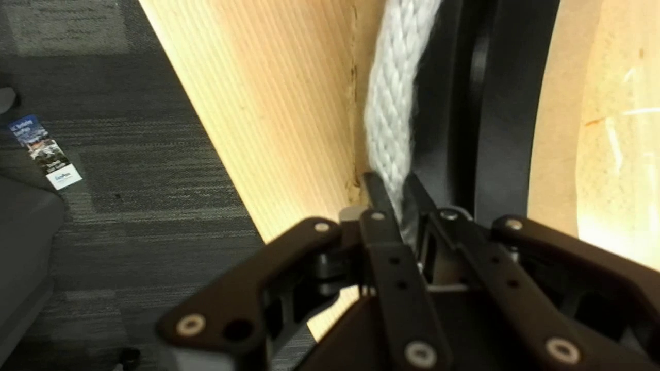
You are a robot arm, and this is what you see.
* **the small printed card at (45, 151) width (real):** 9.3cm.
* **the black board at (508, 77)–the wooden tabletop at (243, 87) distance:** 14.2cm.
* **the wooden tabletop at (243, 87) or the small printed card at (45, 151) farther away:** The small printed card.
